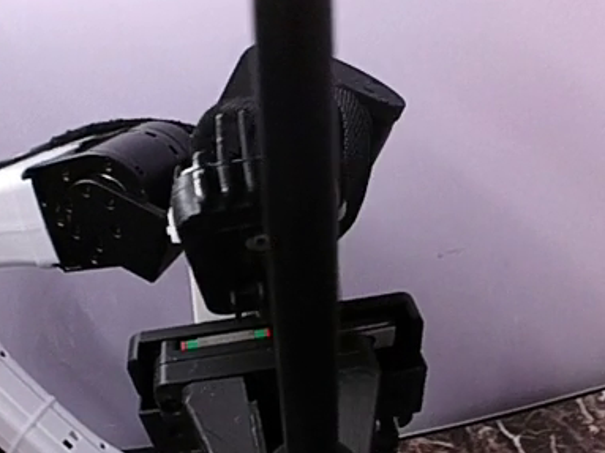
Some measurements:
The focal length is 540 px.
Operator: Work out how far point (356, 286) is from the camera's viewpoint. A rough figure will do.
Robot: Roughly 58 cm
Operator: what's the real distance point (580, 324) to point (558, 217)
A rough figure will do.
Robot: Roughly 16 cm
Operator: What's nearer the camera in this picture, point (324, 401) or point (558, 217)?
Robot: Point (324, 401)
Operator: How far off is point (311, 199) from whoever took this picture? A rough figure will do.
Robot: Roughly 6 cm
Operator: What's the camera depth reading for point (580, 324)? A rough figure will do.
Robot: Roughly 64 cm
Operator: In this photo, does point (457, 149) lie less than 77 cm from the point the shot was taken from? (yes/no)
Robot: Yes
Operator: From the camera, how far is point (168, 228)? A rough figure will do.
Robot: Roughly 23 cm
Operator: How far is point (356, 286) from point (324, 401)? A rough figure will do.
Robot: Roughly 51 cm
